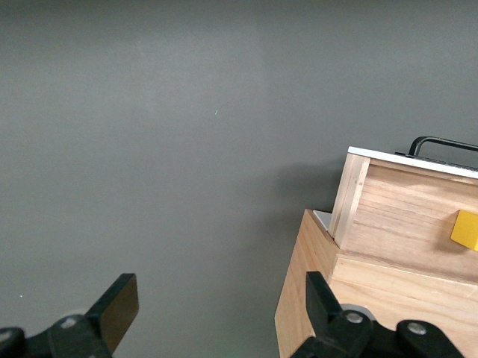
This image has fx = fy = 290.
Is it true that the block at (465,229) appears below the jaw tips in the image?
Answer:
no
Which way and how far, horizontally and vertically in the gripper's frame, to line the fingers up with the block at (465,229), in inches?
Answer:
right 13.8, down 1.3
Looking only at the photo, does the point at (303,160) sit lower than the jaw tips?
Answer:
no
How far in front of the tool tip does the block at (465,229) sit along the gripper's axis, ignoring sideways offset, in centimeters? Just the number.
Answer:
27.1
